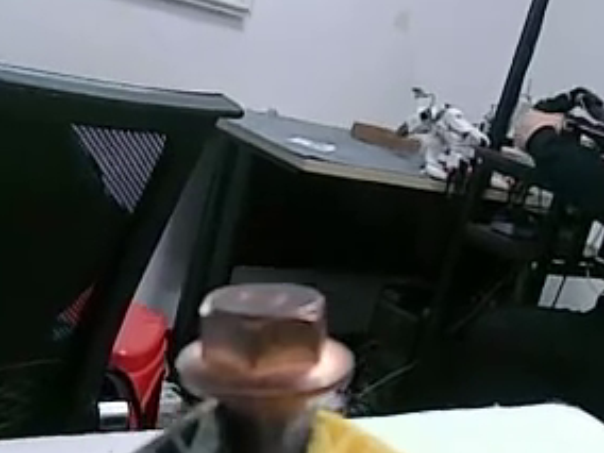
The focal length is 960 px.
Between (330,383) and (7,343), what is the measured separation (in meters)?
0.50

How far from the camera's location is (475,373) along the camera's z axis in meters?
1.80

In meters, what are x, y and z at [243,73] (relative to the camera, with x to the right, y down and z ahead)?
(-0.138, -0.361, 2.297)

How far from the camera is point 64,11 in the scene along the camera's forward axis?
2.06 metres

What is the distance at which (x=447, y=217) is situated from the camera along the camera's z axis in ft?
6.83

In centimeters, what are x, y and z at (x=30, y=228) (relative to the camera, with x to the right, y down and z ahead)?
(-15.5, 0.1, 55.0)

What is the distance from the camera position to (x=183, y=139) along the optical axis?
611 mm

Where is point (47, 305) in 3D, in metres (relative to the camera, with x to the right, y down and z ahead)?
(-0.155, 0.048, 0.584)

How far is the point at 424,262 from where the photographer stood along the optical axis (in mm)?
2289

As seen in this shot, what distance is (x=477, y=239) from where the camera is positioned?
1.94 m

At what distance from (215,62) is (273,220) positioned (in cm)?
43.7

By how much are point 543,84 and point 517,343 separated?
123.6 cm

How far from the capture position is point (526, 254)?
6.239 feet

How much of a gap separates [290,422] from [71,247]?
48.8 cm

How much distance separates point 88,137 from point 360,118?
197.2 centimetres

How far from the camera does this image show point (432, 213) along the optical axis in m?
2.25

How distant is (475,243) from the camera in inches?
76.62
